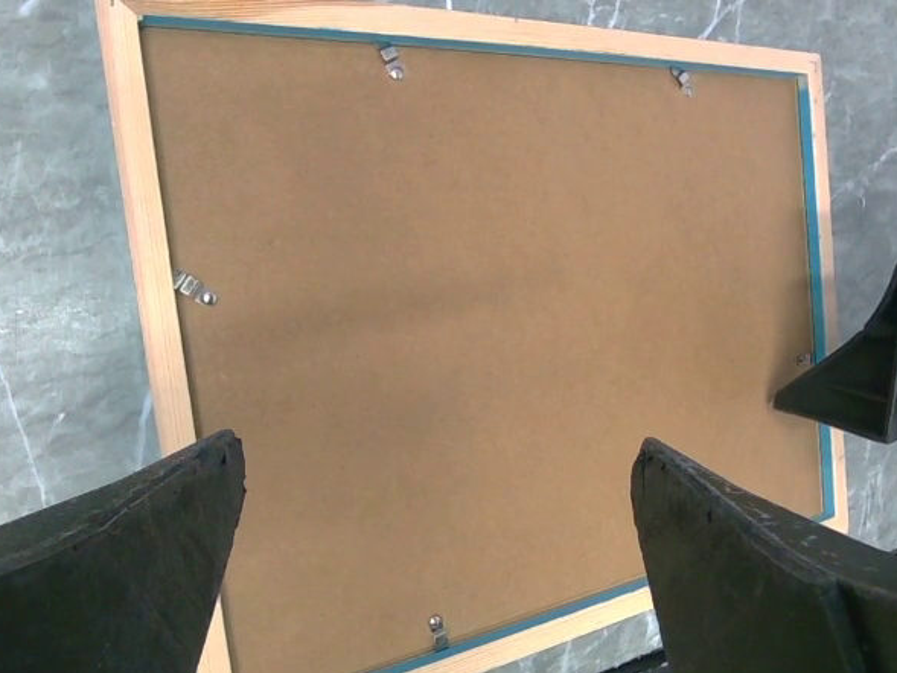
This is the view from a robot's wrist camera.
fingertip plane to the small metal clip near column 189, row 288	13 cm.
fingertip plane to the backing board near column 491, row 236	19 cm.
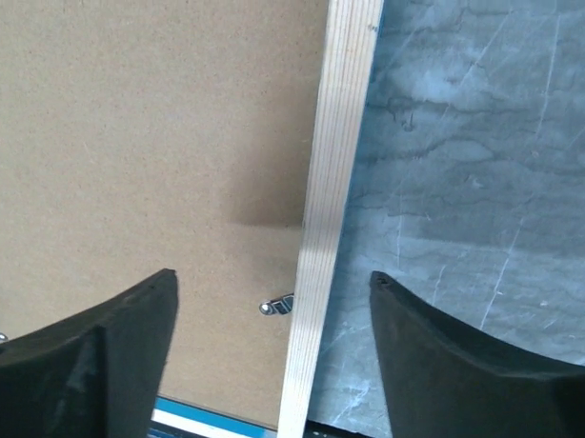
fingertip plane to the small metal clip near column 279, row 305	2 cm.
